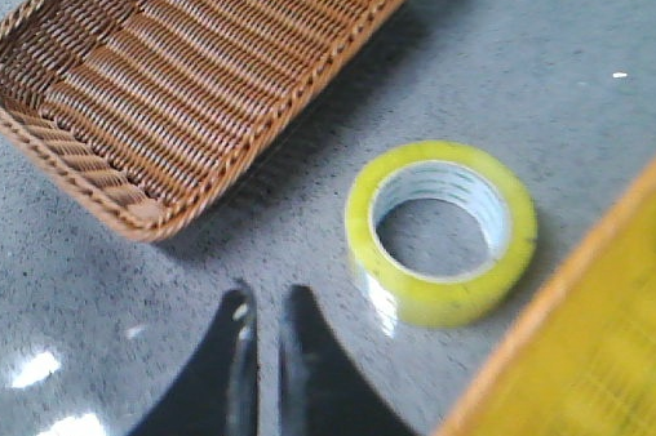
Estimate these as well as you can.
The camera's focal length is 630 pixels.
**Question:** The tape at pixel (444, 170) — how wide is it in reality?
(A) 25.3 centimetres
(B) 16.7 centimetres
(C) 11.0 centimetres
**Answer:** (C)

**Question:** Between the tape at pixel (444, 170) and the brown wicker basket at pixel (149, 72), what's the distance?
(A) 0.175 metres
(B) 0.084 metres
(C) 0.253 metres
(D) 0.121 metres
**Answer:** (C)

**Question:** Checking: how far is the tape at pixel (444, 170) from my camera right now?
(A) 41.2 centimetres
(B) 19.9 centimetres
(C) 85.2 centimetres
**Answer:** (A)

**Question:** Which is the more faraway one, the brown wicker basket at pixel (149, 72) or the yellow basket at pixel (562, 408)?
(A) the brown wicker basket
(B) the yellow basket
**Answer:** (A)

